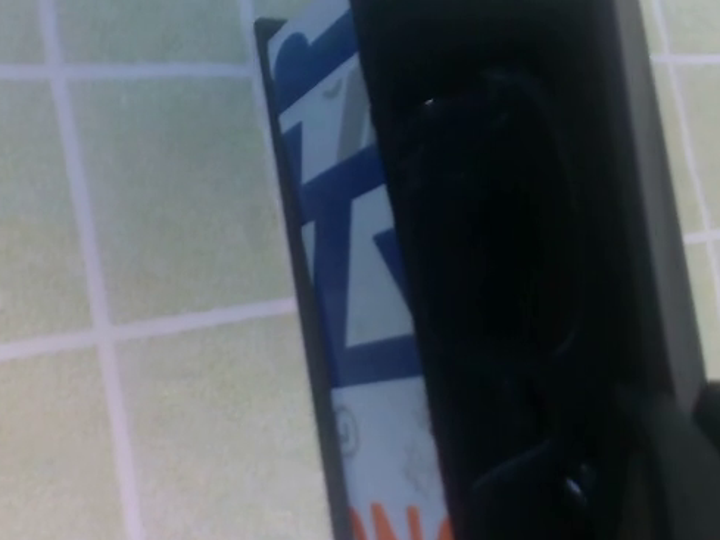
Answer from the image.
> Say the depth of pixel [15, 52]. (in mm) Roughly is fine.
About 159 millimetres.
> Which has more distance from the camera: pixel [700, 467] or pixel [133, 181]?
Pixel [133, 181].
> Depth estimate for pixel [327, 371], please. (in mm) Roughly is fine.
About 171 millimetres.
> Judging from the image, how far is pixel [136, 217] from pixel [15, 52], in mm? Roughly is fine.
About 35 millimetres.
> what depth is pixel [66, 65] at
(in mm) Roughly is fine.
About 163 millimetres.
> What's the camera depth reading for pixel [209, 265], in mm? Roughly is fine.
About 168 millimetres.
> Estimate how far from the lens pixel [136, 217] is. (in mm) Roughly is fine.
About 164 millimetres.
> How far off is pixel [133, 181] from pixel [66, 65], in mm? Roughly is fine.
About 24 millimetres.
